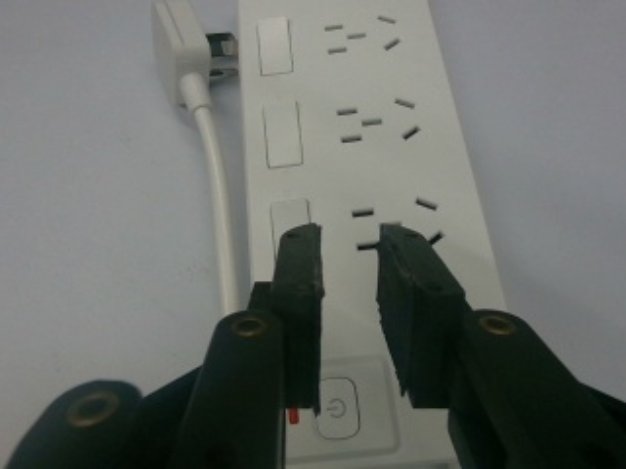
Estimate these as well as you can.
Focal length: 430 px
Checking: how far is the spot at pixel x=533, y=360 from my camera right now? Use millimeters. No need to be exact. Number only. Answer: 64
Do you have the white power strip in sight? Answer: Yes
